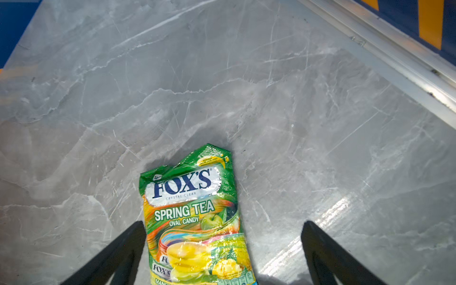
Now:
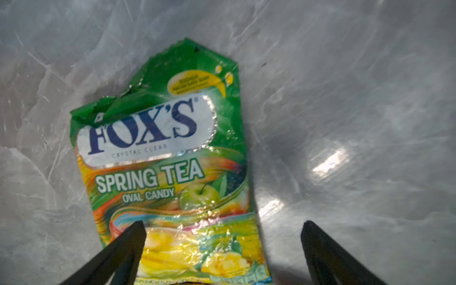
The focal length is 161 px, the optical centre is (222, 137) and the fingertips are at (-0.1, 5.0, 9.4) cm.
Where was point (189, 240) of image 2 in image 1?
[205, 250]
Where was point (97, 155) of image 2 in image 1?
[157, 198]
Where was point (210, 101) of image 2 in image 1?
[217, 170]
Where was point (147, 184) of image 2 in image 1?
[184, 214]
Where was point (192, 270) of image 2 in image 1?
[206, 273]
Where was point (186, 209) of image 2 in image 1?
[204, 229]
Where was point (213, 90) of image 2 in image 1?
[219, 165]
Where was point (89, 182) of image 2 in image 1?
[150, 214]
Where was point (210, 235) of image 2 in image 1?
[217, 246]
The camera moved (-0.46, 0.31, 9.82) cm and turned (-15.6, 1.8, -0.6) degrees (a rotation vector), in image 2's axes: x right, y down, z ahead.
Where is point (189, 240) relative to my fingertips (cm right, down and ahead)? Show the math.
In image 1: (205, 250)
Lens distortion: small, but non-square pixels can throw off triangulation
Depth by eye ≈ 10.2 cm
Right of the camera ≈ -2.1 cm
Down from the camera ≈ 6.1 cm
From the fingertips = (right, down, depth) − fingertips = (-2.1, 6.1, 10.2) − (-0.1, 5.0, 9.4) = (-2.0, 1.1, 0.8) cm
Would closing now pinch that exact spot? maybe
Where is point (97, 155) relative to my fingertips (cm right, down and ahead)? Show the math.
In image 1: (157, 198)
Lens distortion: small
Corrected for the turn = (157, 198) rotated by (15.6, -1.8, 0.6) degrees = (155, 151)
Shift in x = 155 − 97 = 58 px
Pixels from centre = 155 − 222 = -67 px
Depth = (focal length × move right − pixels from centre × move ahead) / shift = (161 × (-0.46) − (-67) × 9.82) / 58 = (-74.06 − (-657.94)) / 58 = 583.88 / 58 = 10.1 cm
Right of the camera = (x − centre x) × depth / focal length = (97 − 222) × 10.1 / 161 = -7.8 cm
Down from the camera = (y − centre y) × depth / focal length = (155 − 137) × 10.1 / 161 = 1.1 cm
From the fingertips = (right, down, depth) − fingertips = (-7.8, 1.1, 10.1) − (-0.1, 5.0, 9.4) = (-7.7, -3.9, 0.7) cm
Would closing now pinch that exact spot? no
